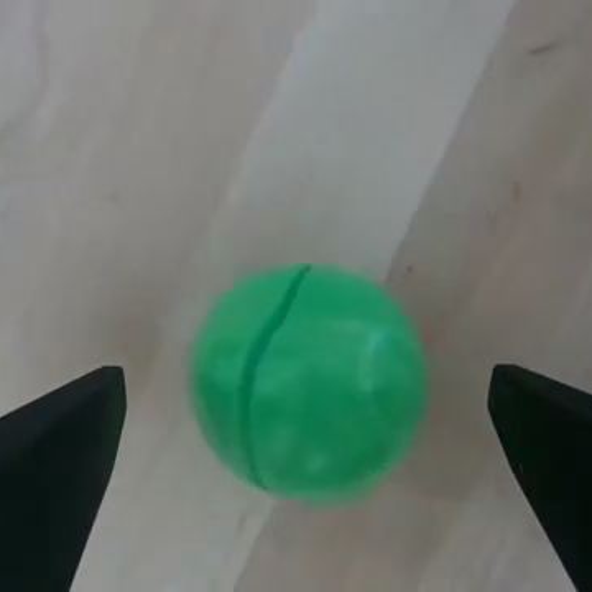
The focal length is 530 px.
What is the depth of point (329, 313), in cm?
9.6
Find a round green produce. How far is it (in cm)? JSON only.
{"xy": [306, 383], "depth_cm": 9.1}
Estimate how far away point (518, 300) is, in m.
0.14
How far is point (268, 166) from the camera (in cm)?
12.9
